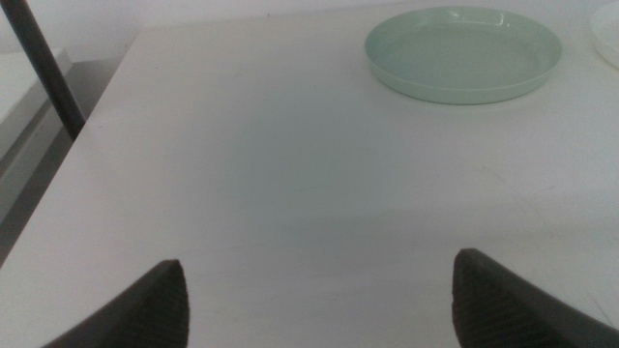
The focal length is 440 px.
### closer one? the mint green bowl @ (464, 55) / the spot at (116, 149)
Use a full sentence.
Between the mint green bowl @ (464, 55) and the spot at (116, 149), the lens is nearest to the spot at (116, 149).

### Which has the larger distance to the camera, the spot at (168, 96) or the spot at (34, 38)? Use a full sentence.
From the camera's viewpoint, the farther of the spot at (168, 96) and the spot at (34, 38) is the spot at (168, 96).

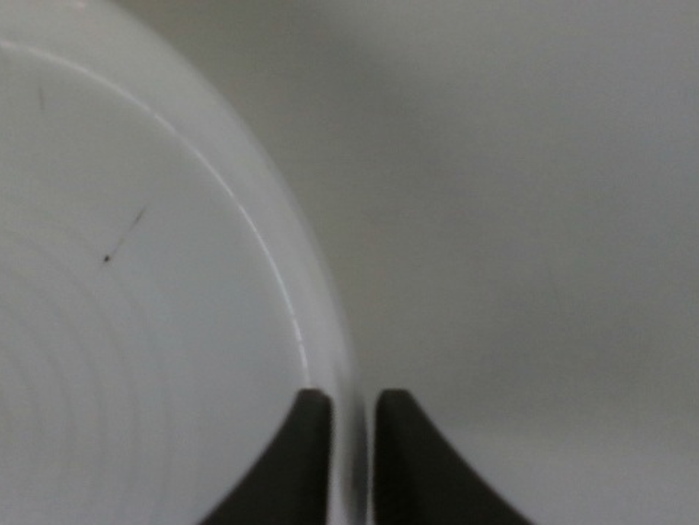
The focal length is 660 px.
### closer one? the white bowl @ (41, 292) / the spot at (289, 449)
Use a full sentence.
Between the white bowl @ (41, 292) and the spot at (289, 449), the lens is nearest to the spot at (289, 449).

